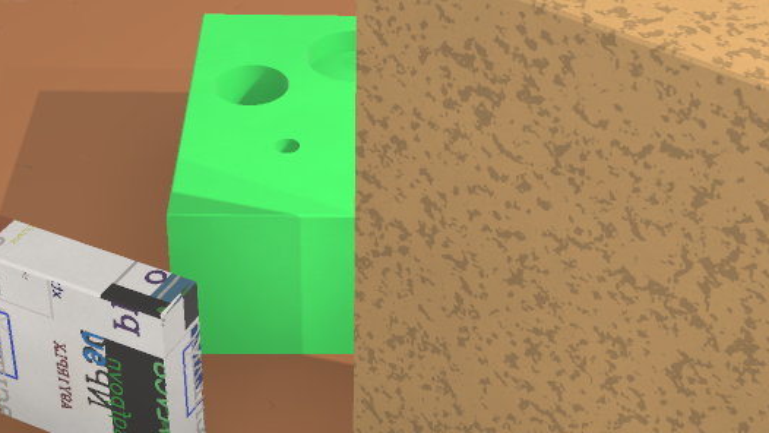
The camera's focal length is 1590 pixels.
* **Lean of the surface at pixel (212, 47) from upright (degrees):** 90
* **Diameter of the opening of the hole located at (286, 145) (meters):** 0.008
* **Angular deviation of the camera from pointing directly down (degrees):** 53
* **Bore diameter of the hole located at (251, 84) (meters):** 0.024
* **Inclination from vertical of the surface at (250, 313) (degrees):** 0
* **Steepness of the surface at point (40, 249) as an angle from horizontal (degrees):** 0
